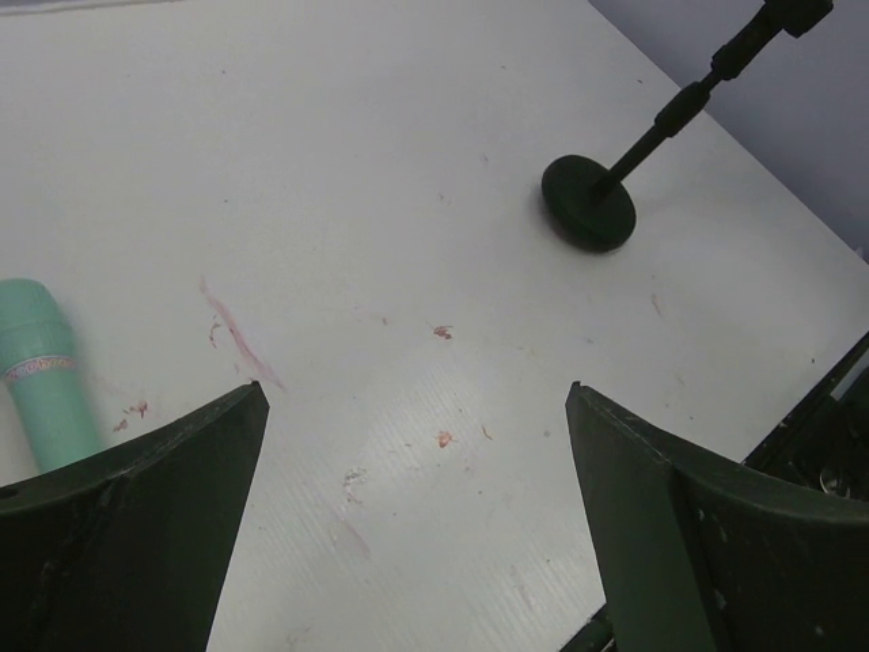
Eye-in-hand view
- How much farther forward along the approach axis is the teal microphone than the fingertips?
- 11.7 centimeters.
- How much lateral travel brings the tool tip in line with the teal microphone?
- Left 23.6 centimeters.
